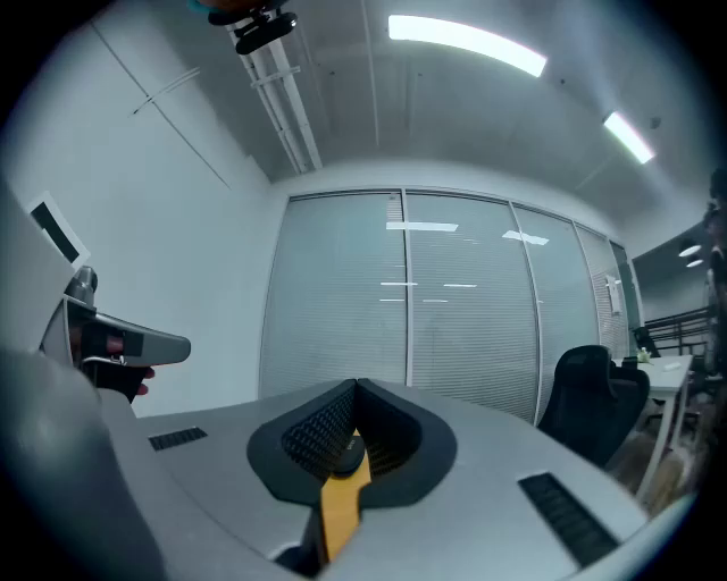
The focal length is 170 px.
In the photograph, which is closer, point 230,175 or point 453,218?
point 230,175

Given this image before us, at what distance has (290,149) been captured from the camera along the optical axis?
922 mm

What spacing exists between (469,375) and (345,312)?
81.8cm

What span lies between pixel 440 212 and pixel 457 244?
268 mm

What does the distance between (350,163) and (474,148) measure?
117.7 centimetres

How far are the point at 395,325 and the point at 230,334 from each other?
977mm

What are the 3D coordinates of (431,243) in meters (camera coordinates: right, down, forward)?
(0.438, -0.304, 1.053)

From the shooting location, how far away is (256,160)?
936 mm

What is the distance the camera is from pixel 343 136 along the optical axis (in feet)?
4.061

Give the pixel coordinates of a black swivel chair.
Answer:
[591,390]

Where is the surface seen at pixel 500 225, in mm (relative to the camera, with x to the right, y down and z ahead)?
(1013, -481, 1031)

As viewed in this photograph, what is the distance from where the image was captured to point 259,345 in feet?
3.233

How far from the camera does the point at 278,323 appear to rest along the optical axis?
3.349ft

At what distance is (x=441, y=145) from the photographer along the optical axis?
1.195 metres

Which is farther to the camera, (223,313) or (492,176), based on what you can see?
(492,176)

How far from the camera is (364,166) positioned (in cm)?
122.4

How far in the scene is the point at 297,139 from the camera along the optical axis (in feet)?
3.024
